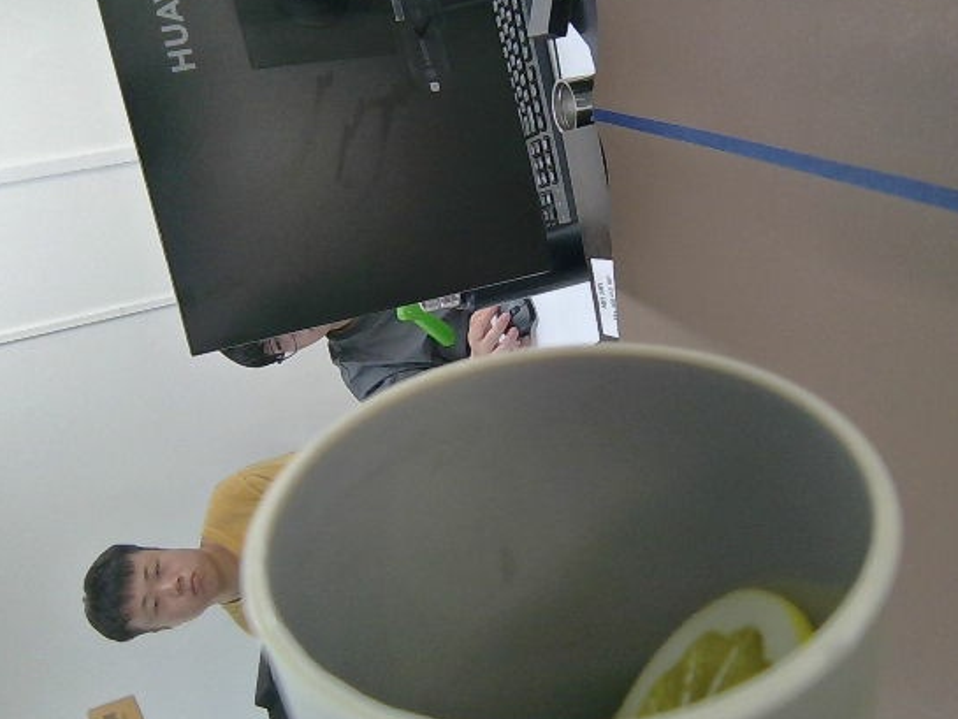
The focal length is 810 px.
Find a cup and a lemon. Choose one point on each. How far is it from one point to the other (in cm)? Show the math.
Cup: pixel (491, 515), depth ≈ 14.3 cm
Lemon: pixel (719, 656), depth ≈ 13.3 cm
Gap across the image ≈ 4.3 cm
Depth gap = 14.3 - 13.3 = 1.0 cm
Straight-line distance = sqrt(gap across the image^2 + depth gap^2) = sqrt(4.3^2 + 1.0^2) = 4.4 cm
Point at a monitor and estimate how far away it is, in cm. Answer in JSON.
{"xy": [352, 113], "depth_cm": 67.5}
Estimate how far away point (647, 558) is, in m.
0.15
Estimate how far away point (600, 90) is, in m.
0.63
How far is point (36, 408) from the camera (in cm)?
225.5
